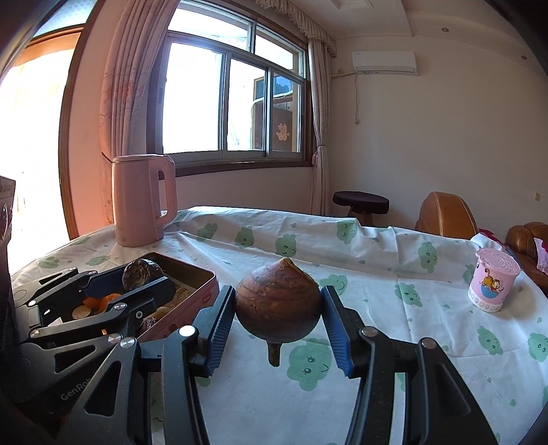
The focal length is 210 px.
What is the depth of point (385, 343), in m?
0.07
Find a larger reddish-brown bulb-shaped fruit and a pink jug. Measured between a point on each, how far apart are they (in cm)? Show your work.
Larger reddish-brown bulb-shaped fruit: at (278, 300), depth ~ 9.7 cm
Pink jug: at (139, 223), depth ~ 41.8 cm
Offset across the image ~ 32.6 cm
Depth offset = 41.8 - 9.7 = 32.1 cm
Total distance = sqrt(offset across the image**2 + depth offset**2) = sqrt(32.6**2 + 32.1**2) = 45.8 cm
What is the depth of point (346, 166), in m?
2.35
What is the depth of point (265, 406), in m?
0.14
